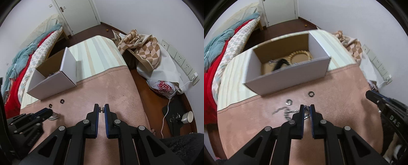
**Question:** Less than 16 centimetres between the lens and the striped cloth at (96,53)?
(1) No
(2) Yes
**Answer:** 1

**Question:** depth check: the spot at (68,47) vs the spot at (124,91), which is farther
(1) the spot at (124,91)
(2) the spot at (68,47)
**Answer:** 2

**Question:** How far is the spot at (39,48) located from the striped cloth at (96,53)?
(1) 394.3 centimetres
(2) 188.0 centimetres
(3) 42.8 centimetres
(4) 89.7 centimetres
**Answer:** 4

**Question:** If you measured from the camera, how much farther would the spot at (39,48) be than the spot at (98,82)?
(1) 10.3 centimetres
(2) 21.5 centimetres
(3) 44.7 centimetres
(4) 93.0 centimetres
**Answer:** 3

